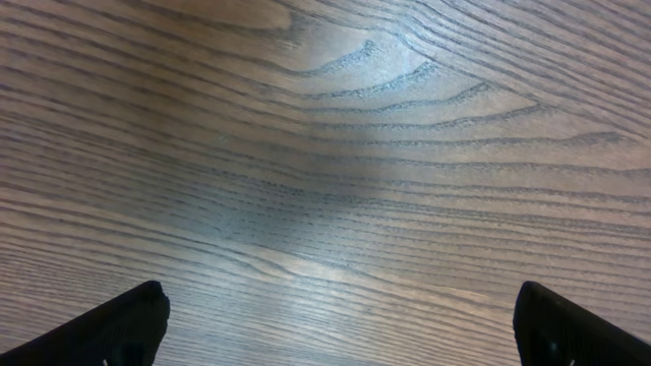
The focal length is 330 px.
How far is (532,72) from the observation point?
162mm

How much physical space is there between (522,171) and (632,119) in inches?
2.43

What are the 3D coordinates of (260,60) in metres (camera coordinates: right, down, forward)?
(-0.030, -0.056, 0.151)

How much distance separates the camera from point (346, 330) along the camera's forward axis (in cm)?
21.6

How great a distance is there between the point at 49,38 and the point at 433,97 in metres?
0.17

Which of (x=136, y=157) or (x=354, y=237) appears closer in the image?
(x=136, y=157)

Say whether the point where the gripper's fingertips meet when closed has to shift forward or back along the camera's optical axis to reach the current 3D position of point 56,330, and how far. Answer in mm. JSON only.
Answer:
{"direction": "back", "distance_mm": 33}

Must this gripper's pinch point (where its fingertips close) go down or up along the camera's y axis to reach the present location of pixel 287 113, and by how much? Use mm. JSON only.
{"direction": "up", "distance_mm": 68}

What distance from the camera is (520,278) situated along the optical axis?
210 mm

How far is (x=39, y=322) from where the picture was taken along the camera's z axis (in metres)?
0.20

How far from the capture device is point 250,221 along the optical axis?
7.12 inches

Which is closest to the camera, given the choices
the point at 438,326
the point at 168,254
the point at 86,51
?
the point at 86,51

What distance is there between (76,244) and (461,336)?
0.801 feet

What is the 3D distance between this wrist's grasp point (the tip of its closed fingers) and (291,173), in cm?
8.8

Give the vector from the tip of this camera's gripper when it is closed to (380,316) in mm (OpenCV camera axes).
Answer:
(36, 52, 118)

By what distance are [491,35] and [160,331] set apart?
178mm

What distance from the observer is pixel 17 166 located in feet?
0.53

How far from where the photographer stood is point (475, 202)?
0.613 ft

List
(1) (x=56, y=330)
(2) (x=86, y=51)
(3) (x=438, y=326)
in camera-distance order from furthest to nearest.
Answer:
(3) (x=438, y=326) > (2) (x=86, y=51) > (1) (x=56, y=330)

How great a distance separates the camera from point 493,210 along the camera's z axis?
189 millimetres

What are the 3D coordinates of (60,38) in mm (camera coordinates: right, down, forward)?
(-115, -63, 141)

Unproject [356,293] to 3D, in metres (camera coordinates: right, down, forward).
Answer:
(0.019, 0.068, 0.205)

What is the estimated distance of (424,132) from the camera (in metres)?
0.17

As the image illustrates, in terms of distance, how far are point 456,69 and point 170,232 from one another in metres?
0.17

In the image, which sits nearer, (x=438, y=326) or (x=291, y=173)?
(x=291, y=173)
